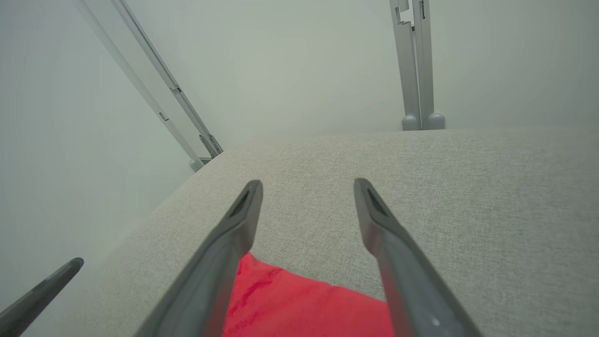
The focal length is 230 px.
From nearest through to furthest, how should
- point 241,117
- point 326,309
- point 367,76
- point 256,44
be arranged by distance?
point 326,309, point 367,76, point 256,44, point 241,117

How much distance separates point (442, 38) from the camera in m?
0.490

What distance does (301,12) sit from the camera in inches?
23.65

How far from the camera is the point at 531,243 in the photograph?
171 mm

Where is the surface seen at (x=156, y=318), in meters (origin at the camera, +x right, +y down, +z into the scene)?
(-0.034, 0.035, 0.052)

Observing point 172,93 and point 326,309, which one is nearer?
point 326,309

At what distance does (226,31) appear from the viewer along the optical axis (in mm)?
751

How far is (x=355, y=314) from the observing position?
17.4 cm

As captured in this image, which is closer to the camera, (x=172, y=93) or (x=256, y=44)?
(x=256, y=44)

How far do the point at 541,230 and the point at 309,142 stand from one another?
13.69 inches

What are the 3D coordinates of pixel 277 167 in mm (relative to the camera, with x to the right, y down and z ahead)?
(-39, 0, 401)

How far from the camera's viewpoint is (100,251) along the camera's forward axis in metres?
0.672

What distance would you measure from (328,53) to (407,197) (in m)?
0.524

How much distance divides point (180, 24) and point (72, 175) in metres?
0.616

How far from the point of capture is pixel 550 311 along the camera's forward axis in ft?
0.448

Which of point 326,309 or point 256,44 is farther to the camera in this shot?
point 256,44

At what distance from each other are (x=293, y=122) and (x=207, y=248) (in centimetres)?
82.5

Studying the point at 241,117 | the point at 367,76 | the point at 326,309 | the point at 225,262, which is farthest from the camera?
the point at 241,117

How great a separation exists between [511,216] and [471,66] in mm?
445

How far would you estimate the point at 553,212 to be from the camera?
7.09 inches

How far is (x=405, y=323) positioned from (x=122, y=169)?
0.950 metres

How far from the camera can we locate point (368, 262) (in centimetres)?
20.8

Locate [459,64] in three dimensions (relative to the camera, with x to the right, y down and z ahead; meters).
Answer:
(0.353, -0.228, 0.505)
